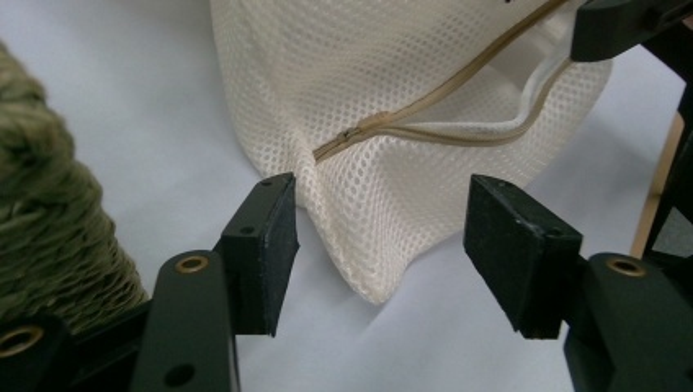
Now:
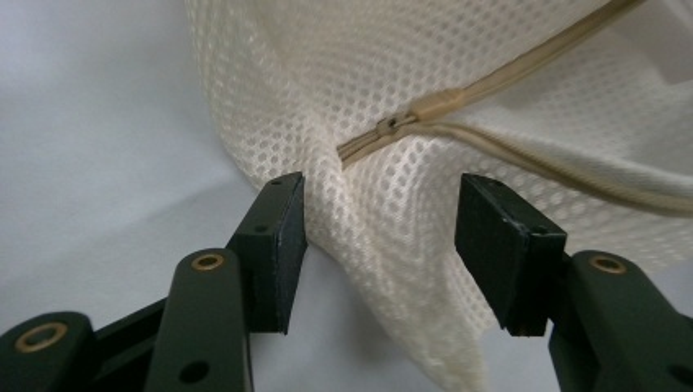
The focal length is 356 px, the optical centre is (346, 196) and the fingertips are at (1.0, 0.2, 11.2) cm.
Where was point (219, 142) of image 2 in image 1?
[239, 145]
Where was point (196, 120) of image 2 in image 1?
[222, 130]
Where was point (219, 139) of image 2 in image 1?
[239, 144]
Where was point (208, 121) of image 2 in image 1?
[231, 130]
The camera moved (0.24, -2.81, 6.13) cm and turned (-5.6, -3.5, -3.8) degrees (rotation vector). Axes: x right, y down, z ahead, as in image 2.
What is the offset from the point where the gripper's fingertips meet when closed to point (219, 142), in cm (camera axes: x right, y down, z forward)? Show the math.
In image 1: (239, 145)
Lens distortion: small
Corrected for the turn = (239, 145) rotated by (5.6, 3.5, 3.8) degrees = (265, 104)
Disparity in x = 265 - 219 = 46 px
Pixels from centre = 265 - 346 = -81 px
Depth = (focal length × move right - pixels from centre × move ahead) / disparity = (356 × 0.24 - (-81) × 6.13) / 46 = (85.44 - (-496.53)) / 46 = 581.97 / 46 = 12.7 cm
Right of the camera = (x - centre x) × depth / focal length = (219 - 346) × 12.7 / 356 = -4.5 cm
Down from the camera = (y - centre y) × depth / focal length = (142 - 196) × 12.7 / 356 = -1.9 cm
Offset = (right, down, depth) - fingertips = (-4.5, -1.9, 12.7) - (1.0, 0.2, 11.2) = (-5.5, -2.1, 1.5) cm
Is that point where the fingertips would close? no
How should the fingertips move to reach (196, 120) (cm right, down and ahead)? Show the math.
In image 1: (222, 130)
Lens distortion: small
Corrected for the turn = (222, 130) rotated by (5.6, 3.5, 3.8) degrees = (249, 87)
Disparity in x = 249 - 196 = 53 px
Pixels from centre = 249 - 346 = -97 px
Depth = (focal length × move right - pixels from centre × move ahead) / disparity = (356 × 0.24 - (-97) × 6.13) / 53 = (85.44 - (-594.61)) / 53 = 680.05 / 53 = 12.8 cm
Right of the camera = (x - centre x) × depth / focal length = (196 - 346) × 12.8 / 356 = -5.4 cm
Down from the camera = (y - centre y) × depth / focal length = (120 - 196) × 12.8 / 356 = -2.7 cm
Offset = (right, down, depth) - fingertips = (-5.4, -2.7, 12.8) - (1.0, 0.2, 11.2) = (-6.4, -2.9, 1.6) cm
Is that point where the fingertips would close? no
